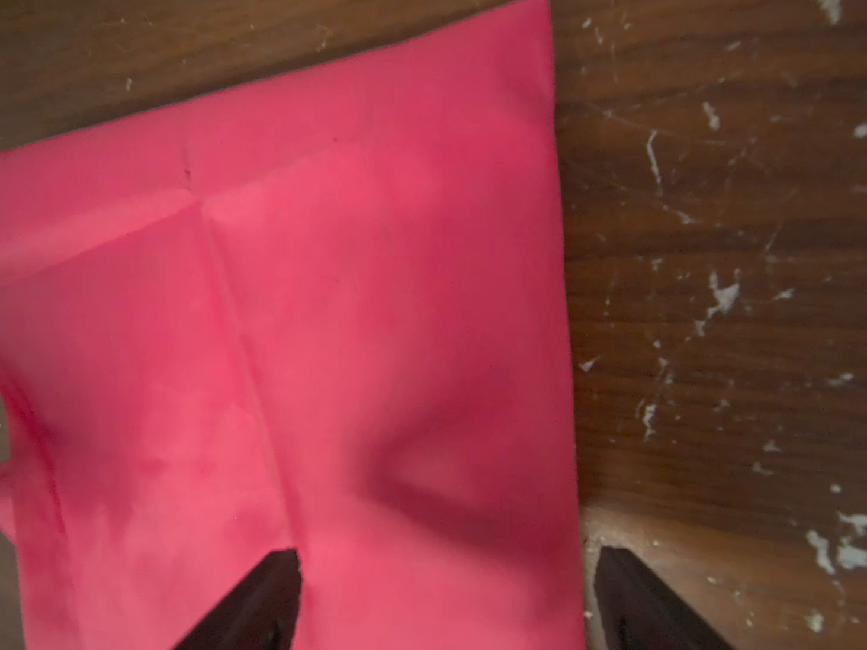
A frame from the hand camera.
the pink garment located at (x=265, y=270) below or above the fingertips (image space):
above
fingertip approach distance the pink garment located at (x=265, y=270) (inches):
1.7
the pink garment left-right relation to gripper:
left
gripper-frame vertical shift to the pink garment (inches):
2.2 up
